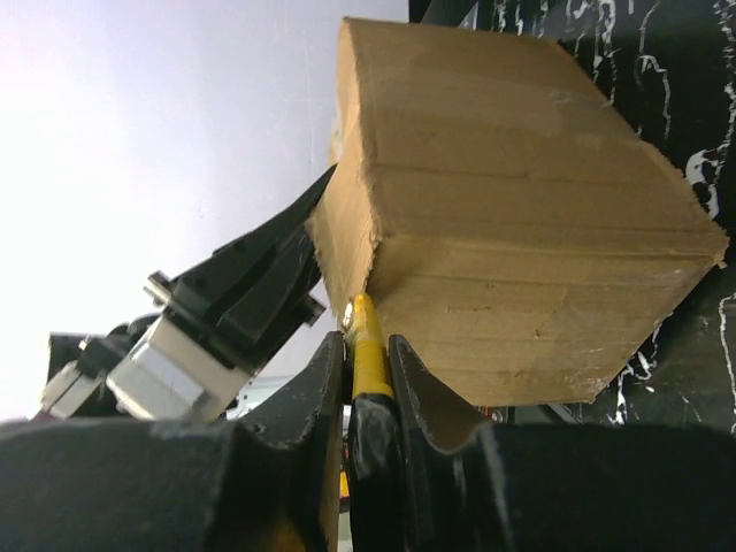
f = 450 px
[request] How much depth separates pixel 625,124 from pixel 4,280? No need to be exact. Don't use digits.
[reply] fifty centimetres
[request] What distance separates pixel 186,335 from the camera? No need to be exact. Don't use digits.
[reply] twenty-four centimetres
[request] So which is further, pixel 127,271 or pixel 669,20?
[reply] pixel 127,271
